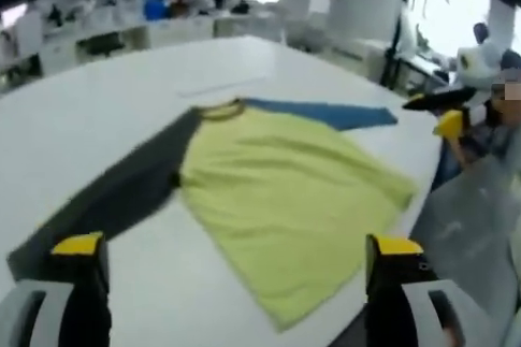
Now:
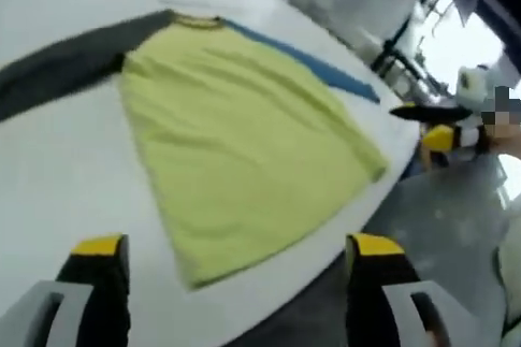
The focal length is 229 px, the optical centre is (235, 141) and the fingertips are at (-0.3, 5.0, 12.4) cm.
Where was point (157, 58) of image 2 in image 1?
[204, 167]
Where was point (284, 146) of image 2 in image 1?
[324, 211]
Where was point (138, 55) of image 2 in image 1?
[187, 169]
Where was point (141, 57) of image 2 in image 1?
[191, 170]
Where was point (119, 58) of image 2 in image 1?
[175, 177]
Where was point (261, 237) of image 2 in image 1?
[321, 287]
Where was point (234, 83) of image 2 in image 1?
[273, 167]
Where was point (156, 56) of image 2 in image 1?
[202, 165]
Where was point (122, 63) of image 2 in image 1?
[180, 181]
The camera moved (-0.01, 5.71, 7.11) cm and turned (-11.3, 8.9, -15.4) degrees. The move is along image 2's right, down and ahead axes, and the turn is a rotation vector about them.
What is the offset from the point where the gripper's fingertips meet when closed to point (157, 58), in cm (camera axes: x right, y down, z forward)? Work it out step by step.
In image 1: (204, 167)
Lens distortion: too large to triangulate
Estimated depth ≈ 26.9 cm
Right of the camera ≈ -10.0 cm
Down from the camera ≈ -10.7 cm
Offset = (right, down, depth) - fingertips = (-10.0, -10.7, 26.9) - (-0.3, 5.0, 12.4) = (-9.7, -15.7, 14.5) cm
If I closed now, would that point be between the fingertips? no
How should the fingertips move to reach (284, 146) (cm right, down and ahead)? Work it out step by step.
In image 1: (324, 211)
Lens distortion: too large to triangulate
Estimated depth ≈ 26.1 cm
Right of the camera = (x - centre x) × depth / focal length = (284 - 235) × 26.1 / 229 = 5.6 cm
Down from the camera = (y - centre y) × depth / focal length = (146 - 141) × 26.1 / 229 = 0.6 cm
Offset = (right, down, depth) - fingertips = (5.6, 0.6, 26.1) - (-0.3, 5.0, 12.4) = (5.9, -4.4, 13.7) cm
If I closed now, would that point be between the fingertips? no
